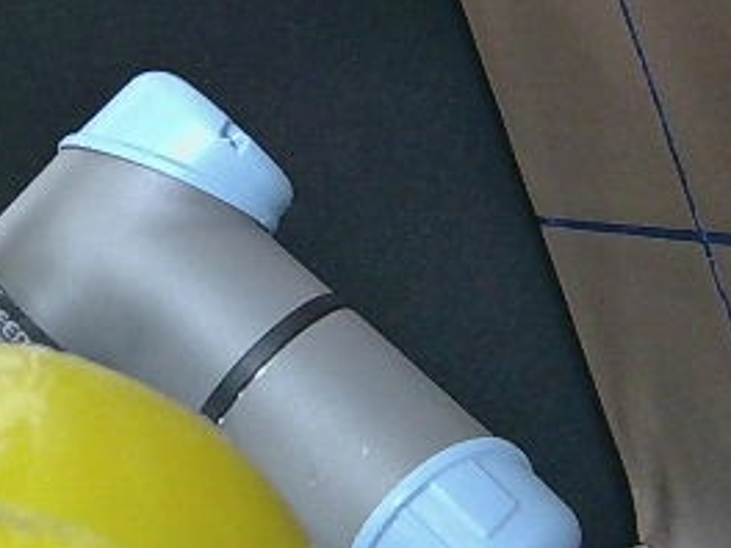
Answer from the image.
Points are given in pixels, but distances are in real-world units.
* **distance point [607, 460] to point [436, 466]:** 4 ft.
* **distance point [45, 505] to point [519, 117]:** 4 ft.
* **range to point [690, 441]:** 4 ft.
